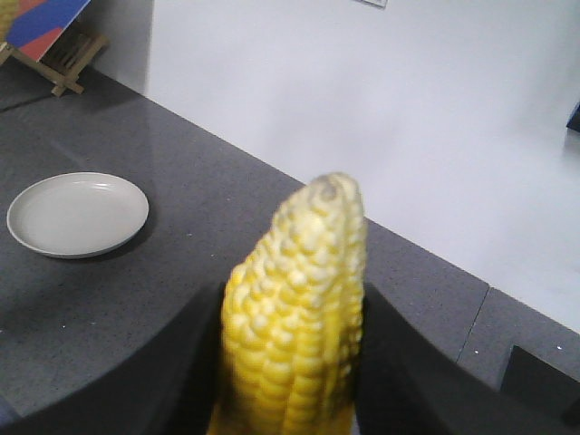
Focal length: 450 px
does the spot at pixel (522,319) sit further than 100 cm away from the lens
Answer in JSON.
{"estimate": false}
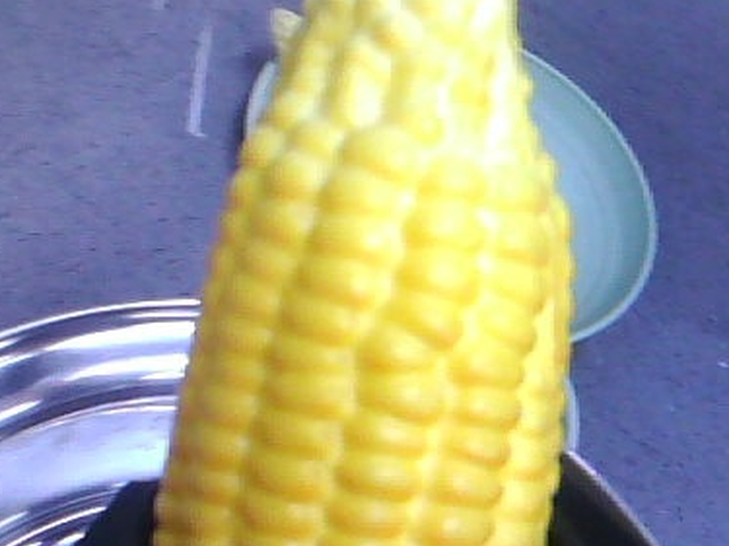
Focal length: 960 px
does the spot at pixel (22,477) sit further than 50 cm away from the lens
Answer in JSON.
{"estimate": false}
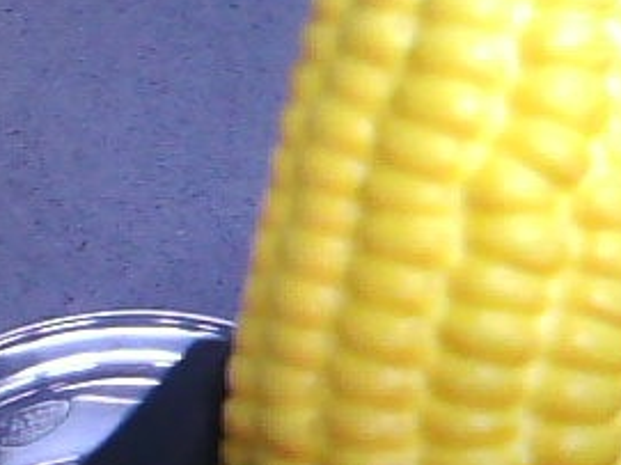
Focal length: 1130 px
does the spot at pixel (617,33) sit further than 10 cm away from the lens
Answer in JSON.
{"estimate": false}
